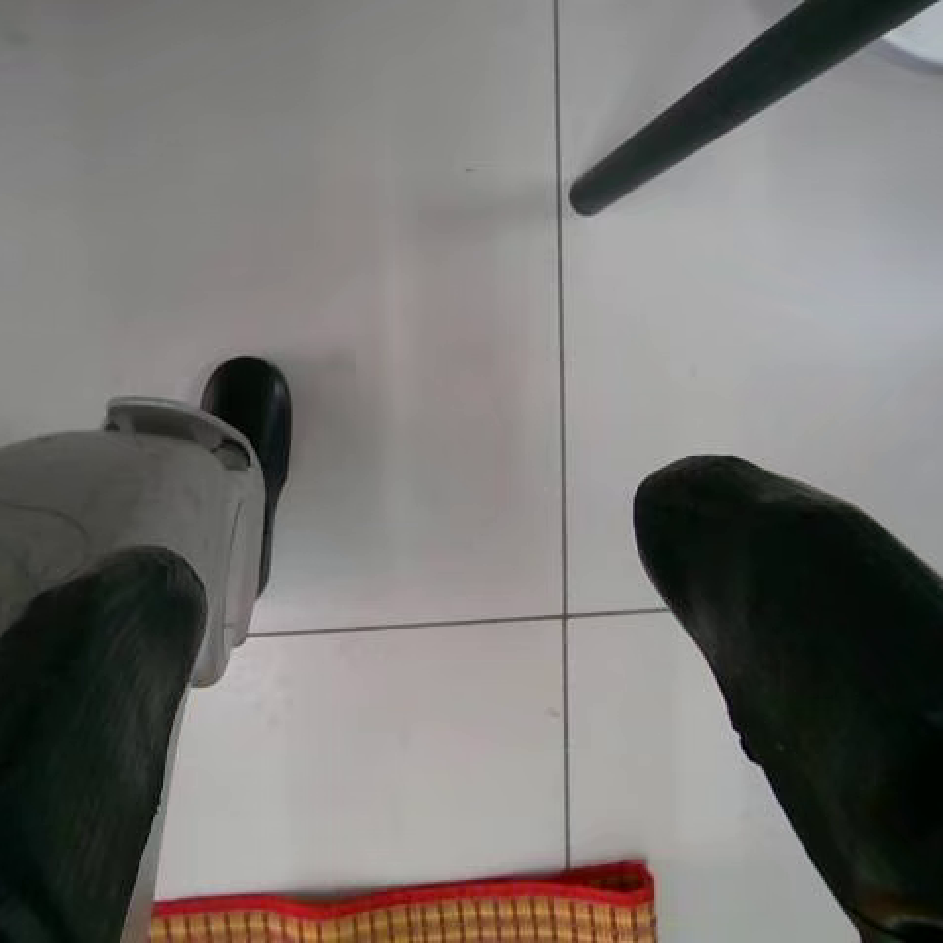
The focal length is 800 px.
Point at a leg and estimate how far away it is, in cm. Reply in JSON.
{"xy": [820, 34], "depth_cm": 26.2}
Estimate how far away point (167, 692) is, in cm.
8.9
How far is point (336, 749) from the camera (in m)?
0.629
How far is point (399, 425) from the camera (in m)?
0.605
